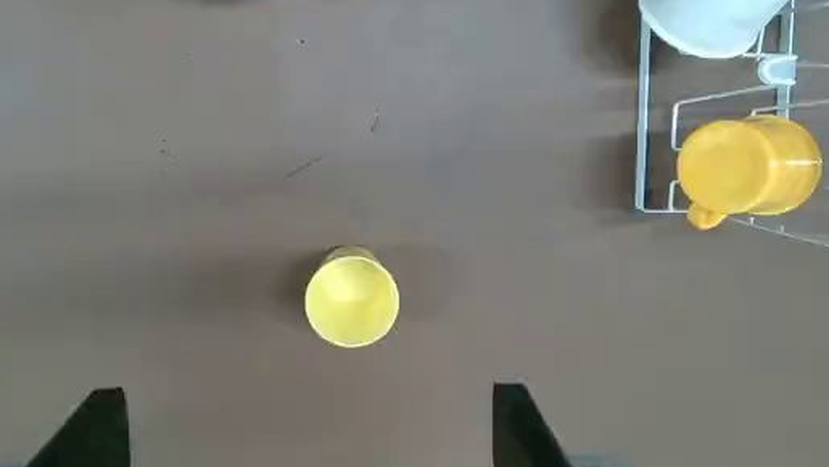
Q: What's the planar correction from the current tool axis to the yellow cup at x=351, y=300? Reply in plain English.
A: Move the gripper 9 mm right and 100 mm down.
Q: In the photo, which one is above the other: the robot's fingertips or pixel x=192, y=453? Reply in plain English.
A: In the photo, the robot's fingertips are above pixel x=192, y=453.
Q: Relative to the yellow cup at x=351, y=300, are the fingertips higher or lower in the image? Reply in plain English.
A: In the image, the fingertips appear lower than the yellow cup at x=351, y=300.
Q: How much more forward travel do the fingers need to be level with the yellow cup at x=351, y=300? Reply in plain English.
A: Close to 368 mm.
